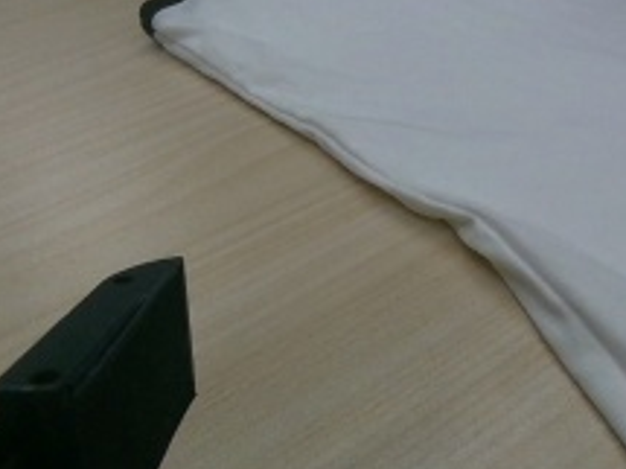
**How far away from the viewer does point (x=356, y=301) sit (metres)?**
0.159 m

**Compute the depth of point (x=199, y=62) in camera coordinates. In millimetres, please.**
254 mm

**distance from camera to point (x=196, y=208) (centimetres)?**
19.2 cm

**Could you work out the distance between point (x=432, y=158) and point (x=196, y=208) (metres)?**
0.073 m

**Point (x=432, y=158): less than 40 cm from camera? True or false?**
true

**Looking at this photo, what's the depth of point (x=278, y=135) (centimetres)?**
21.5 cm

